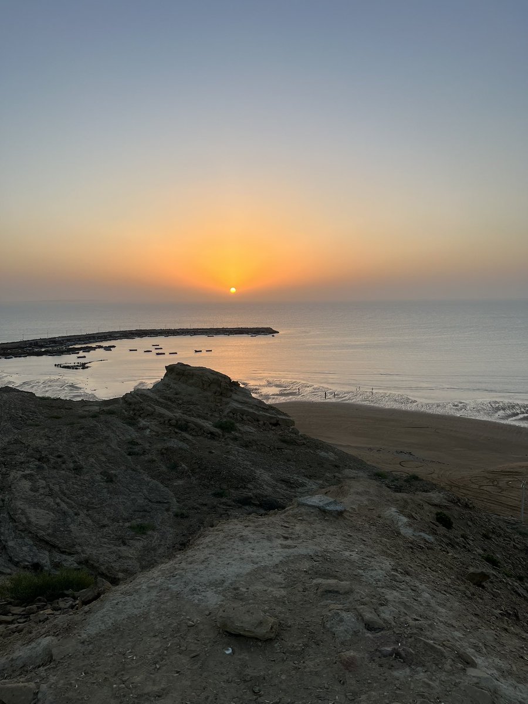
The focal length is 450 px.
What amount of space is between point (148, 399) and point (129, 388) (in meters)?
35.5

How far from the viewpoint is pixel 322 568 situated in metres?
10.0

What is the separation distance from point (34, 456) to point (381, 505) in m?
14.2

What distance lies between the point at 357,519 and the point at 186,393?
16.9 meters

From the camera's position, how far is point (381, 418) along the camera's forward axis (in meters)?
45.6

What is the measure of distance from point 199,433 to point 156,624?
15513 mm

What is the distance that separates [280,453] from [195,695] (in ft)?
55.0

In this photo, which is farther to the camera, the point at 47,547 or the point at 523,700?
the point at 47,547

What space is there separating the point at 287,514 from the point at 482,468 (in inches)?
894

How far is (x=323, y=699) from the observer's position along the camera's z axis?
20.5ft

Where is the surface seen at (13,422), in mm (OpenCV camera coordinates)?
(-12802, 3617, 23109)

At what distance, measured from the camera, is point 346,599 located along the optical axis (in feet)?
28.2

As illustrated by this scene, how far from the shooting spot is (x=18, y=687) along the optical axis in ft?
20.9

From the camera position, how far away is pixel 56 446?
20172mm

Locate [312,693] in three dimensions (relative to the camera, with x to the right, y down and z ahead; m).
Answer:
(0.69, 4.80, 6.36)

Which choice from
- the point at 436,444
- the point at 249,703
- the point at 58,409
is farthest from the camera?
the point at 436,444

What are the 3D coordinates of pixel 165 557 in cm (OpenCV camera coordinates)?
(-291, 609, 1337)

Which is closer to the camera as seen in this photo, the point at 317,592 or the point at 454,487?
the point at 317,592

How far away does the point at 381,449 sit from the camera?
35250mm

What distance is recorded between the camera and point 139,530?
1472 centimetres

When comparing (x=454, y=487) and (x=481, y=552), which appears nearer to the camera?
(x=481, y=552)

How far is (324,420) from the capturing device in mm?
44938

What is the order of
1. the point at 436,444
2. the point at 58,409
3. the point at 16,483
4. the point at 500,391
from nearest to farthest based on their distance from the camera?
1. the point at 16,483
2. the point at 58,409
3. the point at 436,444
4. the point at 500,391
